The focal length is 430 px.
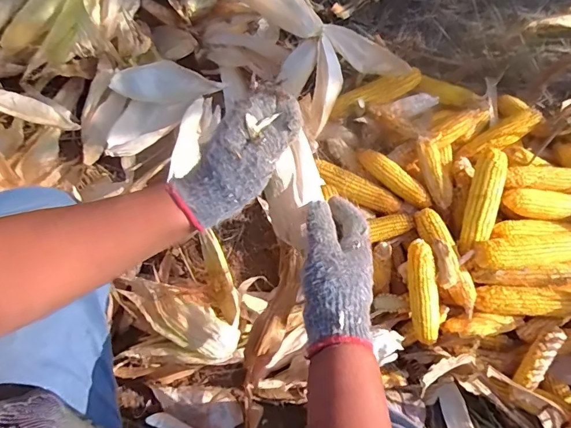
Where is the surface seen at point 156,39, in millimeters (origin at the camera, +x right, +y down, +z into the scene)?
(-274, -370, 910)

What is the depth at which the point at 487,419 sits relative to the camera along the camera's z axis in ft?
2.617

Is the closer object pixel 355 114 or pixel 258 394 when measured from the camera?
pixel 258 394

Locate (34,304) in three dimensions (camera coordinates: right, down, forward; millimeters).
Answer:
(-213, 77, 365)

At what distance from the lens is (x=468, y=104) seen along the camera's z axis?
907mm

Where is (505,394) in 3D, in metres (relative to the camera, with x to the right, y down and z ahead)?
(0.402, 0.330, 0.785)

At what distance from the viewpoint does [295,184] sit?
0.432 metres

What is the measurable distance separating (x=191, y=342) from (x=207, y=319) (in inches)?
1.94

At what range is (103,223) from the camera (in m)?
0.370

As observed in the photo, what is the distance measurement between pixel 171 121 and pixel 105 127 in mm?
127

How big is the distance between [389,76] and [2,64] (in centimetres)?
75.8

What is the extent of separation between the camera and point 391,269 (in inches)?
33.00

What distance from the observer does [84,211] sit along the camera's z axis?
375 mm

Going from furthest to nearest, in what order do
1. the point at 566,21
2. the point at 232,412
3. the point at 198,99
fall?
the point at 566,21, the point at 198,99, the point at 232,412

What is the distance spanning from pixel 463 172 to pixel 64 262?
77.6 centimetres

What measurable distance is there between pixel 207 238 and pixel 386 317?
0.374 meters

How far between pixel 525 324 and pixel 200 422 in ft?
2.055

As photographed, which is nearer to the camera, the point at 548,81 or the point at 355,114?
the point at 355,114

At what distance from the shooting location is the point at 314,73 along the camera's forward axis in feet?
2.621

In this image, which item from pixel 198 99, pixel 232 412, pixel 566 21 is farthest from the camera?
pixel 566 21

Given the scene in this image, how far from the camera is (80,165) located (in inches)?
33.32

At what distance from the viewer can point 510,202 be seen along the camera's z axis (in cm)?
81.5
